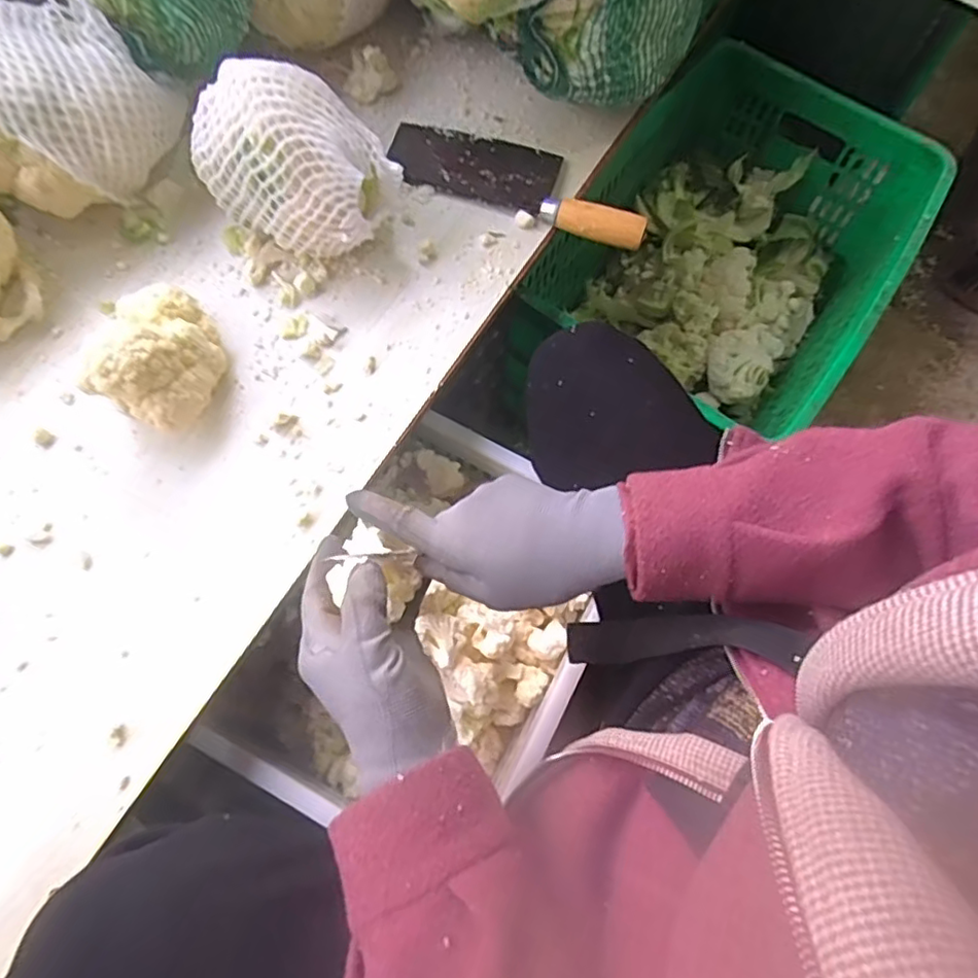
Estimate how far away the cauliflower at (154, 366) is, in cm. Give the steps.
Edge pixels: (194, 298), (127, 414)
Actual size ≈ 10.5 cm
Apparent size = √((194 - 127)² + (414 - 298)²) = 134 px
Focal length ≈ 630 px
Distance = focal length × actual size / apparent size = 630 × 10.5 / 134 = 49.4 cm
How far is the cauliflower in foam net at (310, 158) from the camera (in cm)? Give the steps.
Edge pixels: (199, 94), (386, 218)
Actual size ≈ 19.2 cm
Apparent size = √((386 - 199)² + (218 - 94)²) = 224 px
Distance = focal length × actual size / apparent size = 630 × 19.2 / 224 = 54.0 cm
